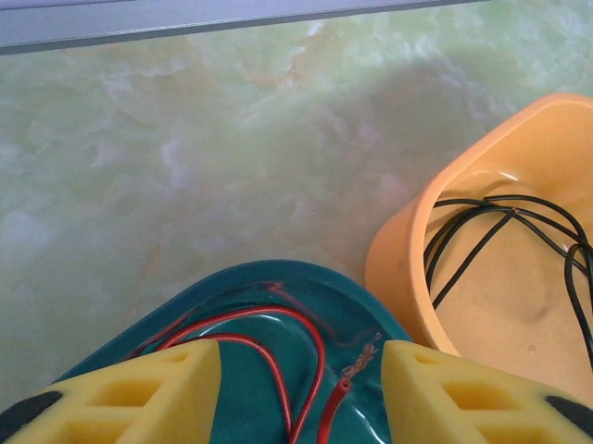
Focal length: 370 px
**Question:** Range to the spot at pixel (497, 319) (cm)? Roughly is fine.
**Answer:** about 21 cm

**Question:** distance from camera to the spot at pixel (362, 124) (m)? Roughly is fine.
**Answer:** about 0.22 m

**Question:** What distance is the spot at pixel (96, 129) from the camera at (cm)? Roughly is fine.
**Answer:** about 17 cm

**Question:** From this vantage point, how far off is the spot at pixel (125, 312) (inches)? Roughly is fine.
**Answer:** about 6 in

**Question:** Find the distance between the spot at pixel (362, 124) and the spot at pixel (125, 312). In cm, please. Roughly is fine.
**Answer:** about 16 cm

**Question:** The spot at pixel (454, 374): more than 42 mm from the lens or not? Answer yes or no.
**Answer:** yes

